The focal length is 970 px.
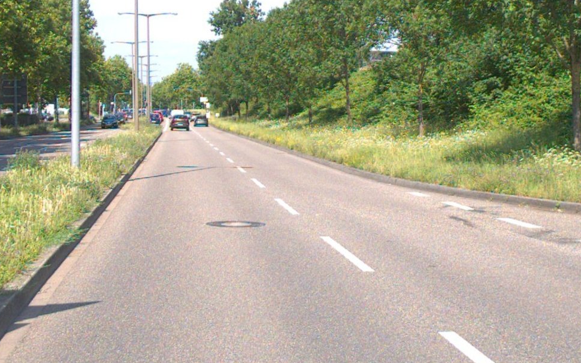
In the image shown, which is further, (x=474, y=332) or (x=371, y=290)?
(x=371, y=290)

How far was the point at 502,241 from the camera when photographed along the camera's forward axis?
1166cm

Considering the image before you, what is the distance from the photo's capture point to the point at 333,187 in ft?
67.6

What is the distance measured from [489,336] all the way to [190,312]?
87.1 inches

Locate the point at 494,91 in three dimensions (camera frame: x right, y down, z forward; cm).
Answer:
(812, -342, 3822)

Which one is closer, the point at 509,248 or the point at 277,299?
the point at 277,299

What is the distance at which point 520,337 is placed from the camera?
6.57 meters

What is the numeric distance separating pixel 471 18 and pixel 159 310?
17.4m

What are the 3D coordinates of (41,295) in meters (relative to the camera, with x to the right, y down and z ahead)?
(-2.03, 0.88, 7.98)

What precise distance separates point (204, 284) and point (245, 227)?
449 centimetres

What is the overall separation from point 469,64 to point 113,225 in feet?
97.0

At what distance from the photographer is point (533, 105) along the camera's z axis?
103 feet

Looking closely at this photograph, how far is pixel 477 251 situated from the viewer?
10.8 metres

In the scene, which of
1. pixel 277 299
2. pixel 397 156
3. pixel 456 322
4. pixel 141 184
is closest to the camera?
pixel 456 322

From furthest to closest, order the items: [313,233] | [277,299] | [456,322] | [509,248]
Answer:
[313,233], [509,248], [277,299], [456,322]

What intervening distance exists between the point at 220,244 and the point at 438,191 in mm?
9699

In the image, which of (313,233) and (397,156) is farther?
(397,156)

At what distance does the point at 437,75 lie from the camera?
43941 mm

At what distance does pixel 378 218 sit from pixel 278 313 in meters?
7.45

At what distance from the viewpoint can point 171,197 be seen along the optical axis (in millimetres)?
17461

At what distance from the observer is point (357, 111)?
63327mm

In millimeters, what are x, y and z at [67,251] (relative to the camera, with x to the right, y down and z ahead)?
(-2353, 695, 10317)

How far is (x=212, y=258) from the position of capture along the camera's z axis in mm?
10049
